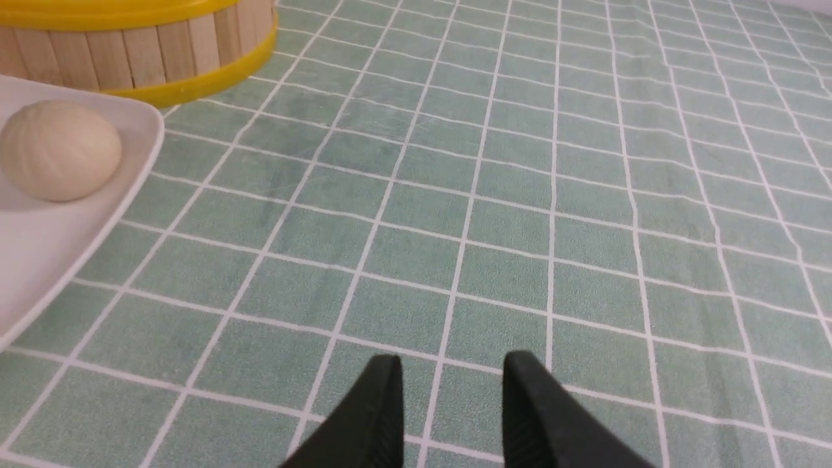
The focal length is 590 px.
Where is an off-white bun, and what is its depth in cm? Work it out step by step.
Location: (59, 138)
Edge pixels: (60, 101), (60, 201)
Apparent size = 201 - 101 = 100 px
Actual size ~ 4.7 cm
Distance = focal length * actual size / apparent size = 590 * 4.7 / 100 = 27.7 cm
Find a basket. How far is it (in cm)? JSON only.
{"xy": [160, 52], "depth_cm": 35.0}
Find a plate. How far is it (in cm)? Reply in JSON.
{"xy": [53, 233], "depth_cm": 27.8}
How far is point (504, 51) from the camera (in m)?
0.497
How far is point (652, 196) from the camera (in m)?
0.372
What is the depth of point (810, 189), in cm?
40.2
